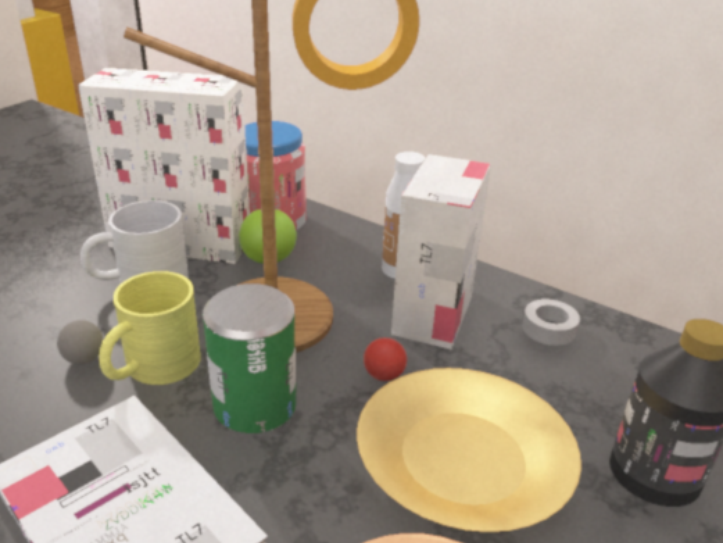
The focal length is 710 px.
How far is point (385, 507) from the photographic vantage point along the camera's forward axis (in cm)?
54.0

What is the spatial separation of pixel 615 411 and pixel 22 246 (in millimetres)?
684

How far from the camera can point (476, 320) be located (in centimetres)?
74.7

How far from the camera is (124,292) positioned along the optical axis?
640 mm

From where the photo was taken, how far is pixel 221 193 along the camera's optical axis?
773 millimetres

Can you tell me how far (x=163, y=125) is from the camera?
0.74m

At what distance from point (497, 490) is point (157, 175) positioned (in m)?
0.48

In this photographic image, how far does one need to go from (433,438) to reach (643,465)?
0.513 ft

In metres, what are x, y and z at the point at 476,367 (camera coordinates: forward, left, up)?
(0.683, -0.108, -0.091)

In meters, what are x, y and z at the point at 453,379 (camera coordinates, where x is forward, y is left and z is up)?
(0.640, -0.080, -0.096)

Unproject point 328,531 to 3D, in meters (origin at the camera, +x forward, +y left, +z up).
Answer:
(0.519, 0.025, -0.191)

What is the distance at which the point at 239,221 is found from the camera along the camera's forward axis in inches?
32.08

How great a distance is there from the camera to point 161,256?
28.84 inches

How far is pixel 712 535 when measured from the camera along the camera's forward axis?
21.19 inches

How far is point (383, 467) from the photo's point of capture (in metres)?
0.55
